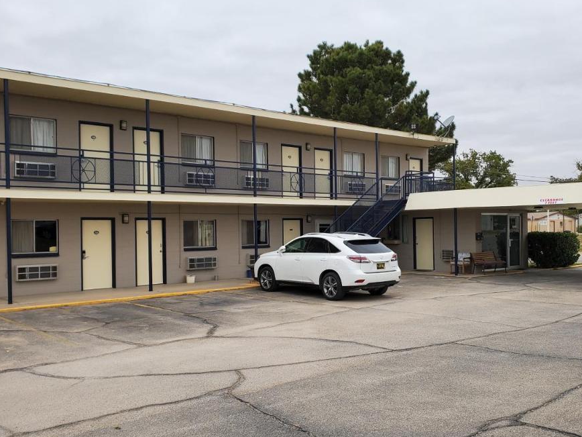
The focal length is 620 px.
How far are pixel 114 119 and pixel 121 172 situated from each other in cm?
170

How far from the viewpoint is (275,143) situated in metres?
23.1

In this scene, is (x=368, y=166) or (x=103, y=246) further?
(x=368, y=166)

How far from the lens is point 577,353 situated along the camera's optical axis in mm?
8580

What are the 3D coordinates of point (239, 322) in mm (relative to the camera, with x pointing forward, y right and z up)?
(12205, -993, -2025)

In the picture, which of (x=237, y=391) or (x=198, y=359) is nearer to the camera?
(x=237, y=391)

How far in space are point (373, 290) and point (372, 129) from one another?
957 cm

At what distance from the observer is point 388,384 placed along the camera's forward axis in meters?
7.13

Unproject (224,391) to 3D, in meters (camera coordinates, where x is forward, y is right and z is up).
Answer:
(7.11, -0.74, -1.95)

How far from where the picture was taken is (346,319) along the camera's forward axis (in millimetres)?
12158

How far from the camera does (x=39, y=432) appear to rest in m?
5.89

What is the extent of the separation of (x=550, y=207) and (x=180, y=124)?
12527 mm

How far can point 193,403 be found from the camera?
663 cm

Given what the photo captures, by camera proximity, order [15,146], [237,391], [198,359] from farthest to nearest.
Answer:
[15,146], [198,359], [237,391]

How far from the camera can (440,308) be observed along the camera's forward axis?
1345 centimetres

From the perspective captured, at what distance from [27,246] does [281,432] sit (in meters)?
13.7

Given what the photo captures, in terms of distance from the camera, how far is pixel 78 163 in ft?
58.2

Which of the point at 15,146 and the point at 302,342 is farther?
the point at 15,146

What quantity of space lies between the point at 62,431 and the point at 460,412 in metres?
3.78

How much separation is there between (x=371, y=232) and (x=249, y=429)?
53.3ft

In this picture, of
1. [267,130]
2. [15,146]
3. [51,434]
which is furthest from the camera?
[267,130]

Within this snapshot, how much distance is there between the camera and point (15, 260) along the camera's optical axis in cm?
1692

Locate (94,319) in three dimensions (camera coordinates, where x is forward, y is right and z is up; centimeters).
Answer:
(1299, -403, -208)
